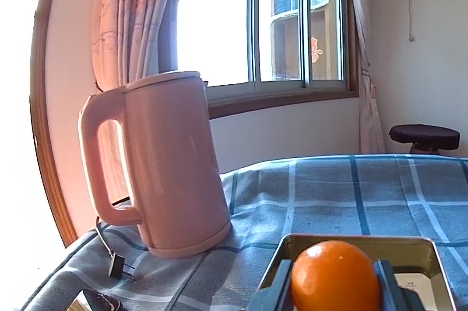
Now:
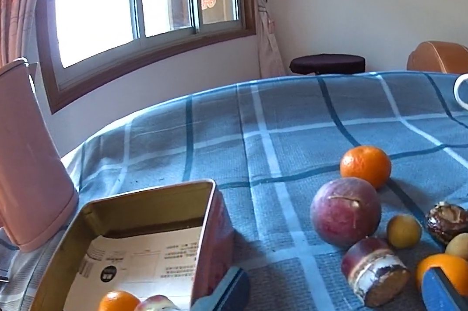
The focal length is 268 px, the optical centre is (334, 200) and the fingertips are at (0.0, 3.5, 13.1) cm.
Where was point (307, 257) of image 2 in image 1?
out of view
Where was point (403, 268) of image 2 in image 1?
out of view
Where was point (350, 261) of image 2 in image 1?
out of view
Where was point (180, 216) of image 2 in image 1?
[390, 262]
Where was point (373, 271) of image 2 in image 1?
out of view
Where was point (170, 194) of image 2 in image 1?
[384, 244]
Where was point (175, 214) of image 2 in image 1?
[385, 260]
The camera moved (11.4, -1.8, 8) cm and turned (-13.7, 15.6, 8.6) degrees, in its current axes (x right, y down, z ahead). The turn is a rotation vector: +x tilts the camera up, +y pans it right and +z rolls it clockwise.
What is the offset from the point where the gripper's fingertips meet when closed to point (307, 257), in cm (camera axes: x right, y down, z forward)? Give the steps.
Match in image 1: out of view, so can't triangulate
Depth ≈ 18.8 cm
Right of the camera = (x - centre x) × depth / focal length = (307 - 334) × 18.8 / 268 = -1.9 cm
Down from the camera = (y - centre y) × depth / focal length = (257 - 200) × 18.8 / 268 = 4.0 cm
Offset = (right, down, depth) - fingertips = (-1.9, 4.0, 18.8) - (0.0, 3.5, 13.1) = (-1.9, 0.5, 5.7) cm
Would the fingertips close on that exact spot? no
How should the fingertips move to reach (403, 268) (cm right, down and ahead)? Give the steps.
Match in image 1: out of view, so can't triangulate
Depth ≈ 14.4 cm
Right of the camera ≈ 3.9 cm
Down from the camera ≈ 3.8 cm
Offset = (right, down, depth) - fingertips = (3.9, 3.8, 14.4) - (0.0, 3.5, 13.1) = (3.9, 0.3, 1.3) cm
Would the fingertips close on that exact spot? maybe
